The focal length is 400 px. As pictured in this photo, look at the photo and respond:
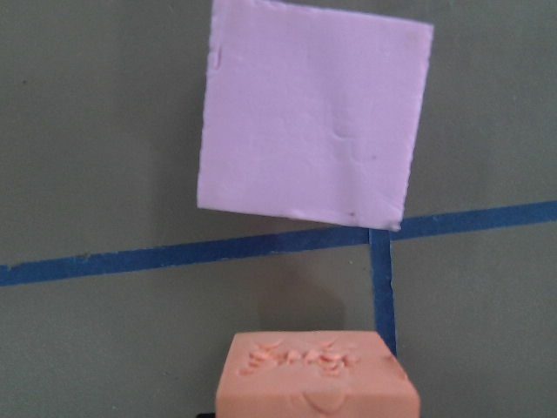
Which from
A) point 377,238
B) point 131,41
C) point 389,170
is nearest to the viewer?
point 389,170

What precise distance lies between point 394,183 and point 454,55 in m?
0.088

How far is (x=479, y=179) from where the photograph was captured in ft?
0.597

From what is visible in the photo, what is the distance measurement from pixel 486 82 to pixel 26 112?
195 millimetres

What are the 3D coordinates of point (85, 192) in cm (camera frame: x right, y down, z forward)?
(-8.3, -0.8, 17.3)

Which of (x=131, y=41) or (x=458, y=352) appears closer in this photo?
(x=131, y=41)

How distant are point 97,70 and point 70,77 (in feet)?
0.037

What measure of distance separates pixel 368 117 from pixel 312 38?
0.088 ft

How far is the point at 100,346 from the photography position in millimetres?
185

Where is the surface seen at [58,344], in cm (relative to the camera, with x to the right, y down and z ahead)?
(-10.0, 6.0, 18.4)

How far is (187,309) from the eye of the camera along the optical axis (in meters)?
0.184

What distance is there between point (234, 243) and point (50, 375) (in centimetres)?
10.6

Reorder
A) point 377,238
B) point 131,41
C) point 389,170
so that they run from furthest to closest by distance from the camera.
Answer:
point 377,238 → point 131,41 → point 389,170

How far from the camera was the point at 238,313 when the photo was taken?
18.6 centimetres

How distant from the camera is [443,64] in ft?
0.566

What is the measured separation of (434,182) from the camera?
181mm

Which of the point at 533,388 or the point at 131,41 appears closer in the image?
the point at 131,41

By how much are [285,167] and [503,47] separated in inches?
4.84

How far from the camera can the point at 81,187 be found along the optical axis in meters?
0.173

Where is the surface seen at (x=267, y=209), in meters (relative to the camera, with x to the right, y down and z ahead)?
(-0.003, -0.001, 0.119)

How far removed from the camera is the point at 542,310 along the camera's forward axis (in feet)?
0.638

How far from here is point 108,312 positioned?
18.2 centimetres

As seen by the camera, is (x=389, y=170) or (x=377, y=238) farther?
(x=377, y=238)
